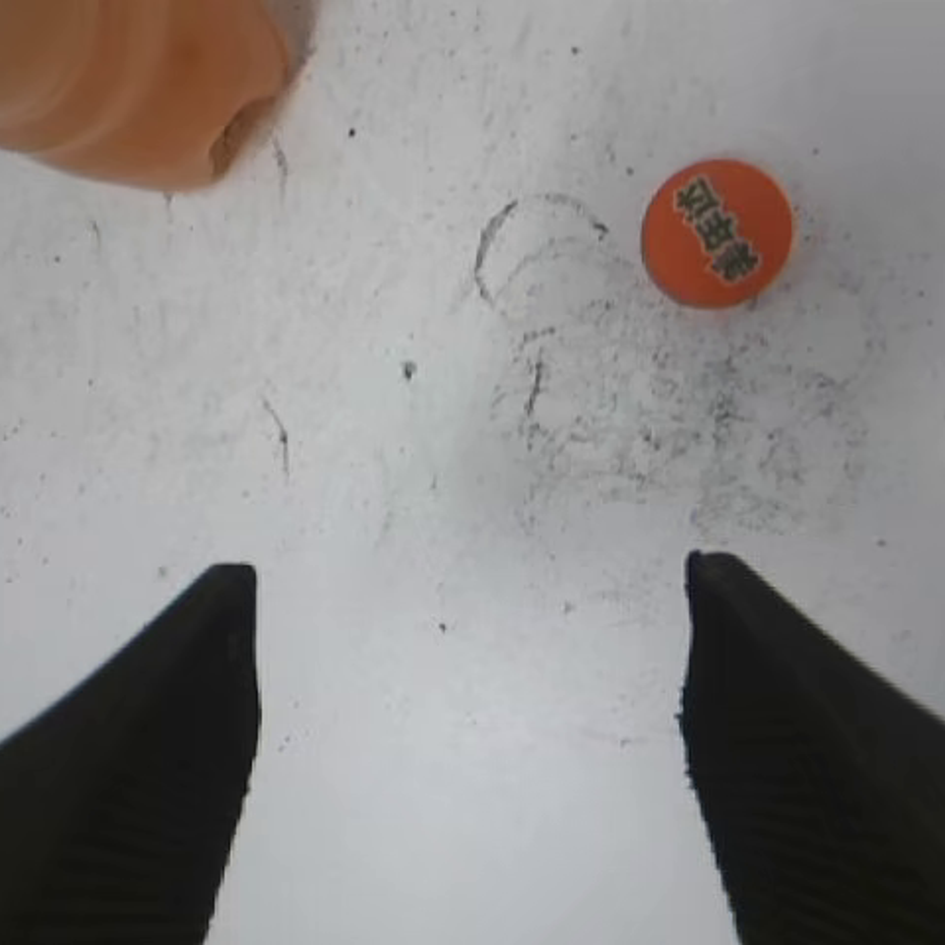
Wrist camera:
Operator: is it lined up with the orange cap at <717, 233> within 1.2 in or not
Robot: no
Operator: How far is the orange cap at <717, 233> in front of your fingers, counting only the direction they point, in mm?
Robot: 85 mm
